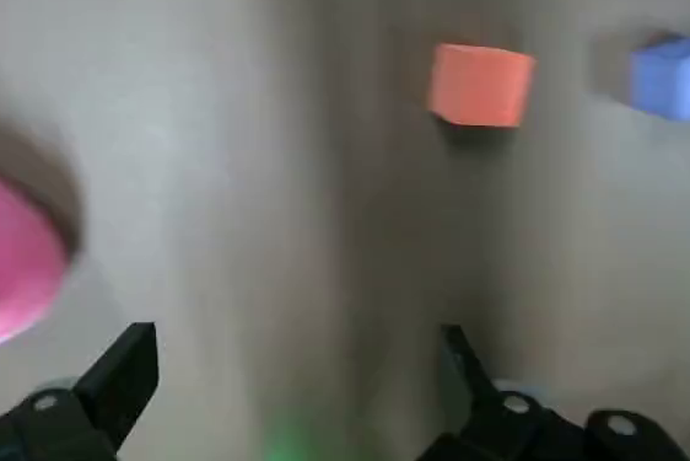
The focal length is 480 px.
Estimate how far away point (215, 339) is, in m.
0.544
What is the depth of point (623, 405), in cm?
64.9
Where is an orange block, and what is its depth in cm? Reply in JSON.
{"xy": [481, 85], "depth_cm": 40.9}
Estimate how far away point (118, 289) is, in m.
0.506
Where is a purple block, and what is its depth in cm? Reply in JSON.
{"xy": [675, 80], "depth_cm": 45.4}
